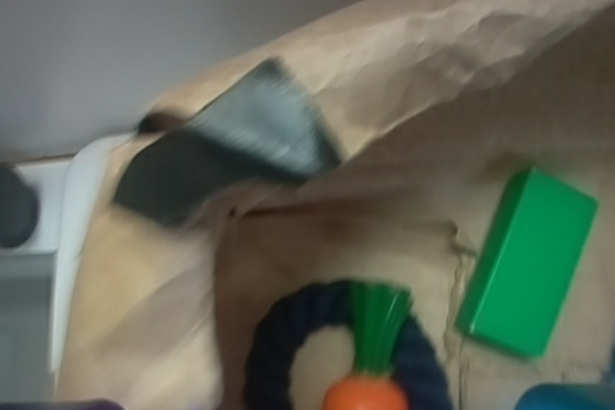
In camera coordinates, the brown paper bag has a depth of 14.1 centimetres.
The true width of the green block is 3.1 centimetres.
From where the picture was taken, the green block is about 16.1 centimetres away.
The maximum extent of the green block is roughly 6.1 centimetres.
